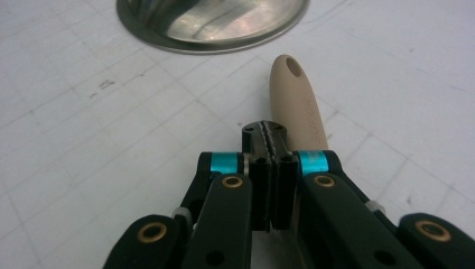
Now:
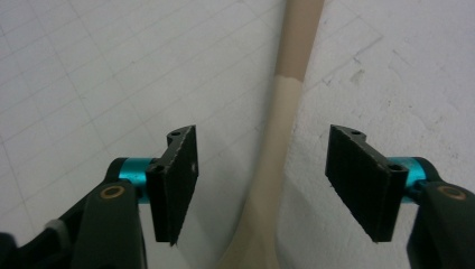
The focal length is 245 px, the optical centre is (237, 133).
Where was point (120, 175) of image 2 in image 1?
on the gripper
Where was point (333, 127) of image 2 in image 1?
on the gripper
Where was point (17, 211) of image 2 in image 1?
out of view
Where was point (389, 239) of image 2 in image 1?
on the gripper
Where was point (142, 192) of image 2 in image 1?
on the gripper
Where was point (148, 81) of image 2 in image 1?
out of view
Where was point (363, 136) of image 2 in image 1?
on the gripper
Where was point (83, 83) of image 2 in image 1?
out of view
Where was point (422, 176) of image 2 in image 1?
on the gripper
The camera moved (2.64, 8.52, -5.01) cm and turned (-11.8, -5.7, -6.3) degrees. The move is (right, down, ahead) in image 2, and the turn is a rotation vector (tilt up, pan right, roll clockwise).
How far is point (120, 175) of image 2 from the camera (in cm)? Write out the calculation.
In image 1: it moves with the camera, so can't triangulate
Depth by eye ≈ 7.4 cm
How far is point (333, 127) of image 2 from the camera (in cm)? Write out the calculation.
In image 1: it moves with the camera, so can't triangulate
Depth by eye ≈ 9.2 cm
